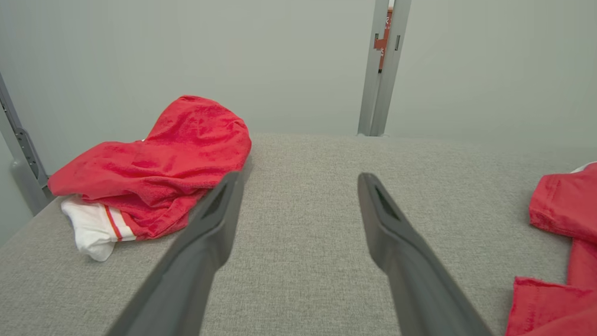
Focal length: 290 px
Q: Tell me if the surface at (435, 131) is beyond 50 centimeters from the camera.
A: yep
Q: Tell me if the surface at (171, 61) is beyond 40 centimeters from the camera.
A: yep
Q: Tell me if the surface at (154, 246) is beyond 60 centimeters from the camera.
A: nope
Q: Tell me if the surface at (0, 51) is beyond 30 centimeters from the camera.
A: yep
